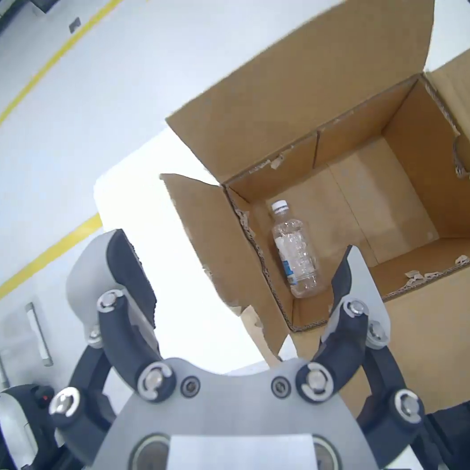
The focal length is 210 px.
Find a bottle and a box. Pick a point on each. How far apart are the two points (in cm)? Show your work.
Bottle: pixel (297, 257), depth: about 38.5 cm
Box: pixel (395, 162), depth: about 39.1 cm
Offset in the image plane: about 26.1 cm
Depth offset = 39.1 - 38.5 = 0.6 cm
Distance = sqrt(offset in the image plane^2 + depth offset^2) = sqrt(26.1^2 + 0.6^2) = 26.1 cm
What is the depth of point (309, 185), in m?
0.432
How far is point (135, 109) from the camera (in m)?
1.289
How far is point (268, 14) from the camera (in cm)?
108.7
